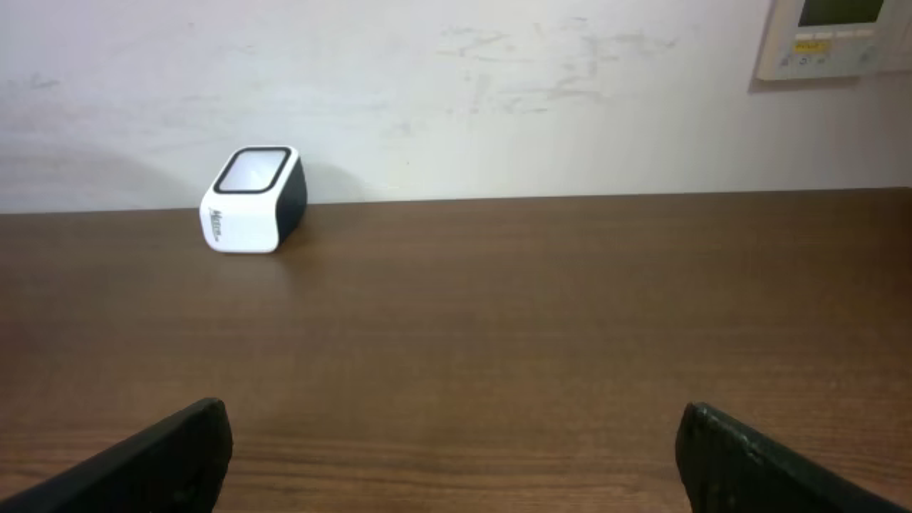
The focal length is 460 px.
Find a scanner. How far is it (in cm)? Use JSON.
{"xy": [255, 200], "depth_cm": 50.3}
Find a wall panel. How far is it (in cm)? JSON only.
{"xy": [835, 34], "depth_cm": 52.8}
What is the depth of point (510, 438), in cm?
29.7
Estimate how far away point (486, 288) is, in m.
0.448
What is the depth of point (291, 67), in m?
0.565
